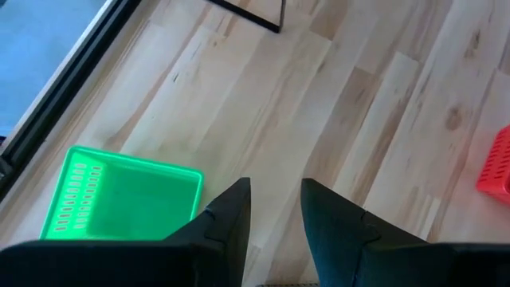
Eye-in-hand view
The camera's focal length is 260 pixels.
**Rotating the image by a half turn, which half holds the red basket seen at (495, 176), left or right? Return JSON.**
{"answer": "left"}

**If this photo were cut into a left photo and a right photo, which one, right or left, would the green basket seen at (126, 198) mostly be missing from? Return JSON.**
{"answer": "right"}

